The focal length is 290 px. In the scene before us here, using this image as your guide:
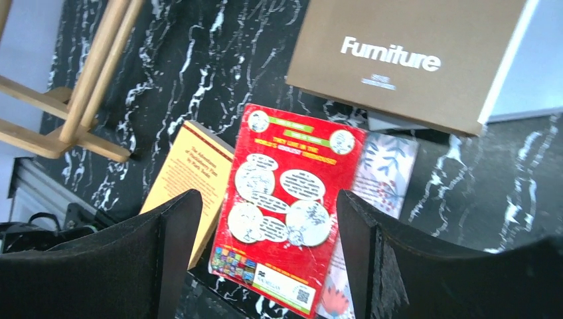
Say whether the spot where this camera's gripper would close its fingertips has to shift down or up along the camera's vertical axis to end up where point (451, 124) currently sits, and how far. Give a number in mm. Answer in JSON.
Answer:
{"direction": "up", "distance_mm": 44}

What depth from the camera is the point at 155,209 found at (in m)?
0.113

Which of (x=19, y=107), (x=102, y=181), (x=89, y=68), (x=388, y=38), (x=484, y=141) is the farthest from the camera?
(x=19, y=107)

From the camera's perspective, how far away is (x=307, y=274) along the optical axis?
289 mm

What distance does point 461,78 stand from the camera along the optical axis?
199 millimetres

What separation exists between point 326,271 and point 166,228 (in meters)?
0.218

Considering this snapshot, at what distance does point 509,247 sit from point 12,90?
65.4 cm

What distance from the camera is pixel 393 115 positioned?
234mm

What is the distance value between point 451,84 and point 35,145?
1.484 ft

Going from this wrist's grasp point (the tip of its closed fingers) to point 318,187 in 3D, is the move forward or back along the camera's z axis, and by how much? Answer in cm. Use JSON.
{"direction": "forward", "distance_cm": 13.4}

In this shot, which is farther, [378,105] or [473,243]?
[473,243]

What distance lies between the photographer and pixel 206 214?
371 millimetres

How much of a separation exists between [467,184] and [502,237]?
0.176 feet

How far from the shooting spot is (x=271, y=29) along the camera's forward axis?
35.2 centimetres

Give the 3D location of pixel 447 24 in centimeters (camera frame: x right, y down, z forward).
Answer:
(11.7, -9.8, 20.2)

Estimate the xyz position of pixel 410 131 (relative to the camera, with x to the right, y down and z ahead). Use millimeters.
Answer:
(128, -31, 286)

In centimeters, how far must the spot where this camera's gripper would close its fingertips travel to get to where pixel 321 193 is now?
14.1

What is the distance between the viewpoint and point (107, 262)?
0.070 metres

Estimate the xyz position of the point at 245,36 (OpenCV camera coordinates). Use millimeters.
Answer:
(-46, -161, 368)

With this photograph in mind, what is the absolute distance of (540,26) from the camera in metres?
0.214

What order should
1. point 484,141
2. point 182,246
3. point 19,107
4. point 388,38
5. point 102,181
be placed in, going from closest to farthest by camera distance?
1. point 182,246
2. point 388,38
3. point 484,141
4. point 102,181
5. point 19,107

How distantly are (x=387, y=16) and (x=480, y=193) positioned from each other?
177 mm

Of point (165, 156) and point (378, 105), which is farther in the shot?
point (165, 156)

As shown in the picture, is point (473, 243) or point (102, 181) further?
point (102, 181)

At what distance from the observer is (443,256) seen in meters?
0.061

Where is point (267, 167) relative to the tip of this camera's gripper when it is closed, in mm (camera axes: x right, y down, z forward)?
(-8, -13, 156)

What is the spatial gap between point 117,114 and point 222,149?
24.3 cm
